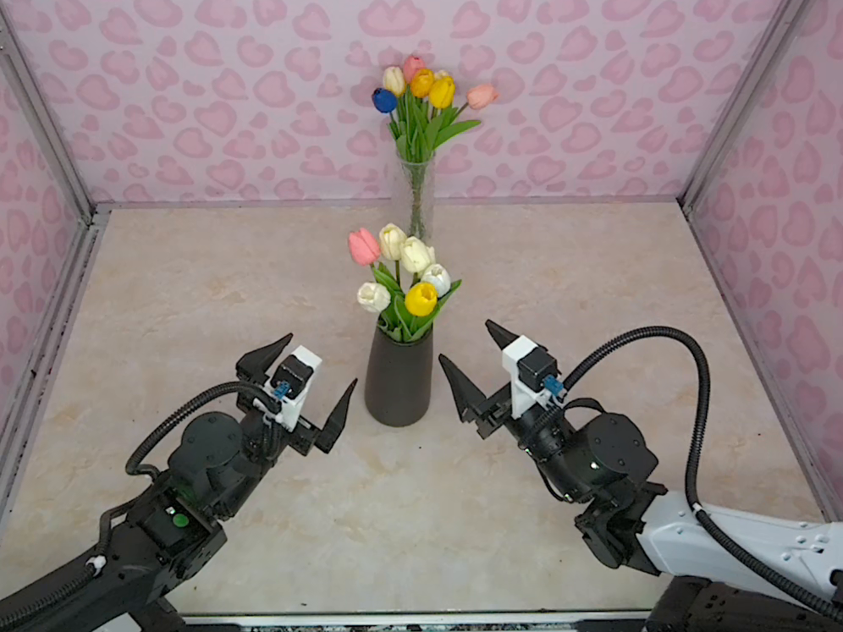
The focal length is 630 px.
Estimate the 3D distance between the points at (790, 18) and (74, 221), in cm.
127.2
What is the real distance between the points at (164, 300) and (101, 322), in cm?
10.7
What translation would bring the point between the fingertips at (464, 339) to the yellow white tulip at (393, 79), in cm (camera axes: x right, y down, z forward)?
-7.0, -36.9, 21.7
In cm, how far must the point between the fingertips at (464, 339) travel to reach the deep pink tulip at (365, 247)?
16.0
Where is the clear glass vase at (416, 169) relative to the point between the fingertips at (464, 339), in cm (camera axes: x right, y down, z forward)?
-2.8, -24.1, 29.1
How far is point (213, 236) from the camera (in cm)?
118.4
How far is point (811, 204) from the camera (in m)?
0.964
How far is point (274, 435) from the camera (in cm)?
67.3
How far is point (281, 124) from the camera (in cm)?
111.9
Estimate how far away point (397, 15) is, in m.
0.978
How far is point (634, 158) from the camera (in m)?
1.203
